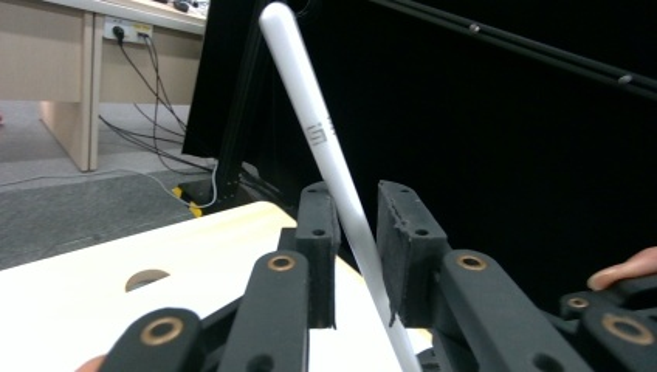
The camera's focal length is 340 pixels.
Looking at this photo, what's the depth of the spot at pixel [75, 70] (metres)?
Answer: It's about 1.270 m away.
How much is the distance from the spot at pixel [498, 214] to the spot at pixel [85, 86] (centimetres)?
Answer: I get 156.5 cm.
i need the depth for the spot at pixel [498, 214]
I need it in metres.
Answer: I'd say 0.992 m.
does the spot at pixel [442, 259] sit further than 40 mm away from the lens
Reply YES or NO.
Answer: YES
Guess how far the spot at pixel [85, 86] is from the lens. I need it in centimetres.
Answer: The depth is 131.0 cm.
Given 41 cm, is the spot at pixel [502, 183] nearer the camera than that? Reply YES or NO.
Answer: NO
